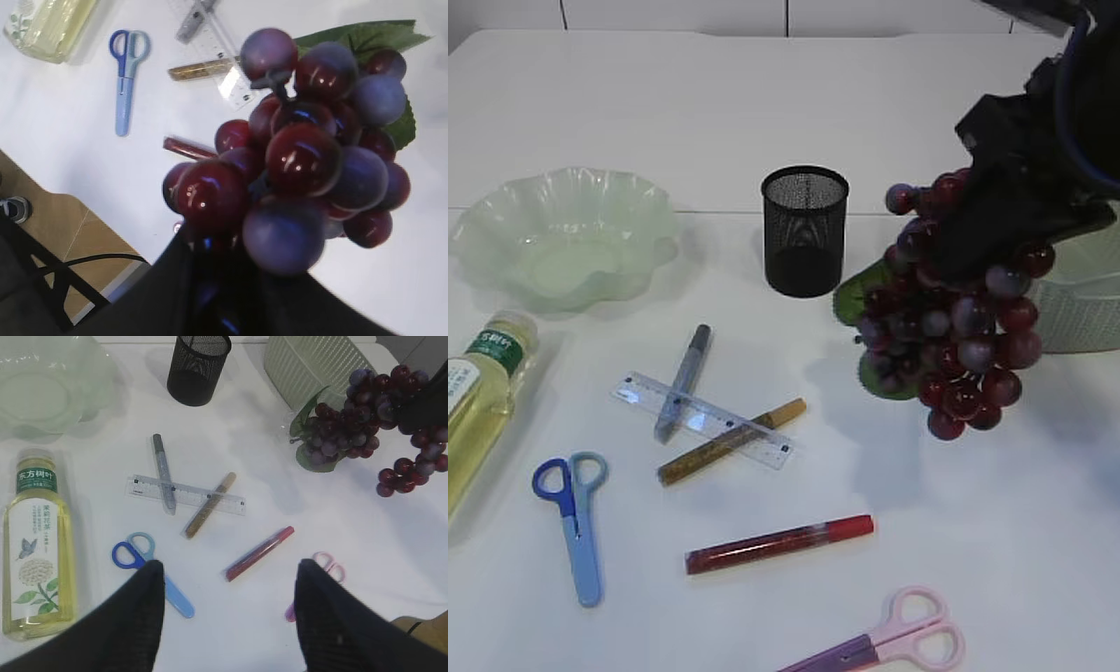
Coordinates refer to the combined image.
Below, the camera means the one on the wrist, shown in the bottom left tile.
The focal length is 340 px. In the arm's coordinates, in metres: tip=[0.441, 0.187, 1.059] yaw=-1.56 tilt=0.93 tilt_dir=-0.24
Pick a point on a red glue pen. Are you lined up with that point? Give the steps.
Red glue pen: pixel (259, 553)
Going straight down, the gripper lands at: (136, 656)
Gap right in the picture ~ 0.144 m
Gap up in the picture ~ 0.126 m
Picture right, in the arm's axes = (cos(yaw), sin(yaw)) = (cos(-1.56), sin(-1.56)) = (0.011, -1.000)
Picture up, in the arm's axes = (-sin(yaw), cos(yaw)) = (1.000, 0.011)
Move = gap right * picture right + gap up * picture up = 0.144 * (0.011, -1.000) + 0.126 * (1.000, 0.011) = (0.128, -0.143) m
Target = tip + move = (0.441, 0.187) + (0.128, -0.143) = (0.569, 0.044) m
Length of the move = sqrt(0.128**2 + (-0.143)**2) = 0.192 m
Lined up (within 0.02 m)? 0.192 >= 0.02, so no
